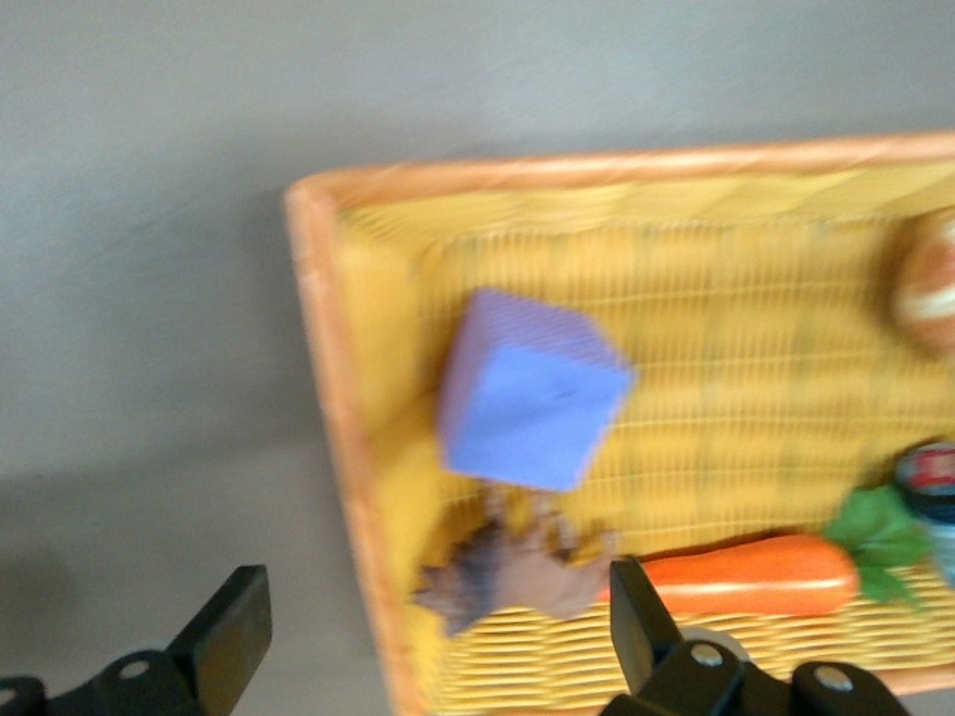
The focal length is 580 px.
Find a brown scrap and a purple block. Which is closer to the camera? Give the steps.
Brown scrap: at (508, 575), depth ≈ 27.8 cm
Purple block: at (528, 391), depth ≈ 22.7 cm
Compare the depths: 22.7 < 27.8
Closer to the camera: purple block
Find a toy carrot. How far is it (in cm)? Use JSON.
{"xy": [745, 581], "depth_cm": 32.2}
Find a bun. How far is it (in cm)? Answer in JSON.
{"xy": [928, 291], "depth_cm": 26.1}
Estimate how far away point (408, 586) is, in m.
0.271
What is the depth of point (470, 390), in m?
0.231
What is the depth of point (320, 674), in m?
0.365
